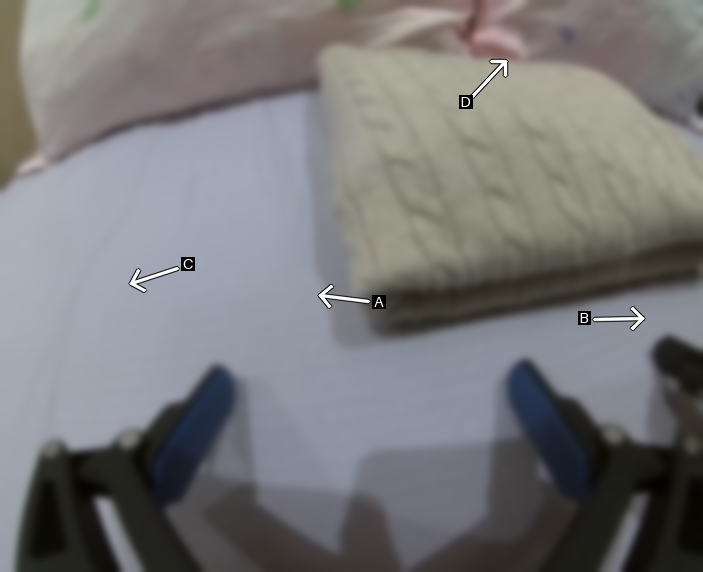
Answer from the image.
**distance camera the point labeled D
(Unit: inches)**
14.2 inches from the camera.

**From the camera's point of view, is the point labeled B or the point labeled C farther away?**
I'd go with the point labeled C.

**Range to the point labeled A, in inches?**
Roughly 7.7 inches from the viewpoint.

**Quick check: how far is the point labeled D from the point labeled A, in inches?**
Estimated: 17.2 inches.

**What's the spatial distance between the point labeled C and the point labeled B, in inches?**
About 14.6 inches, straight-line.

